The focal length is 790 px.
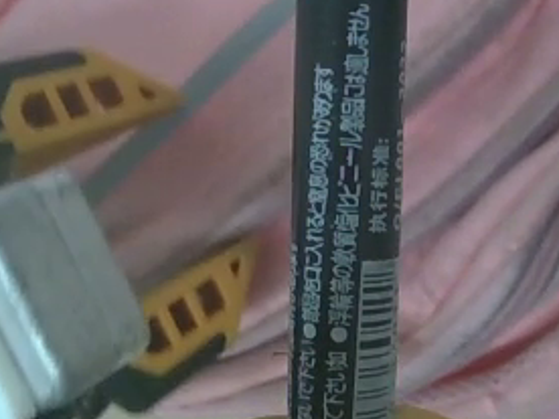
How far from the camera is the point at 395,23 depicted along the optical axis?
2.60 inches

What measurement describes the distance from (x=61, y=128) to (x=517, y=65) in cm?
13.5

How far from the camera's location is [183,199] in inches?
11.16

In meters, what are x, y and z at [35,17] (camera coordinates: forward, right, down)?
(0.336, -0.102, -0.081)

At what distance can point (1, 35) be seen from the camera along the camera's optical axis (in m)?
0.35

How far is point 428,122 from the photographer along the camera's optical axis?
9.71 inches

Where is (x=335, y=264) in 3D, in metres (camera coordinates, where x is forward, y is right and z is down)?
(0.066, 0.005, 0.004)

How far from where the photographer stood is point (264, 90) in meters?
0.27

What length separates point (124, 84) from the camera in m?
0.24

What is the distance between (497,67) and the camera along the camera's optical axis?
0.786ft

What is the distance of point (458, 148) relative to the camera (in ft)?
0.79

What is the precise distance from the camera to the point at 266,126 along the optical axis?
0.884 ft

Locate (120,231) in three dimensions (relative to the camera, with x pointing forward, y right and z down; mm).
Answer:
(294, -57, 8)

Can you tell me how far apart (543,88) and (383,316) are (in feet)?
0.61
